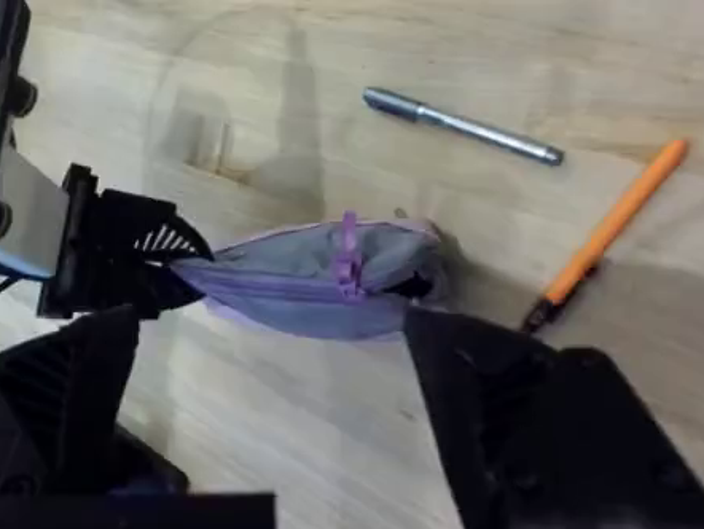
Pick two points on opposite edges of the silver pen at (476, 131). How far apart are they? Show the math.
Physical size: about 14.3 cm
Endpoints: (363, 93), (562, 160)
Size in pixels = sqrt((562 - 363)^2 + (160 - 93)^2) = 210 px
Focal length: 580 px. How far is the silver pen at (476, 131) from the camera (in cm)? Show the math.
Depth = focal length * physical size / size in pixels = 580 * 14.3 / 210 = 39.5 cm
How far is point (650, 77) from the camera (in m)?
0.331
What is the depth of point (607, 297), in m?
0.353
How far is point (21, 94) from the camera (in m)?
0.293
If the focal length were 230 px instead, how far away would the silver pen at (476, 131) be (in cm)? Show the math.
Depth = focal length * physical size / size in pixels = 230 * 14.3 / 210 = 15.7 cm
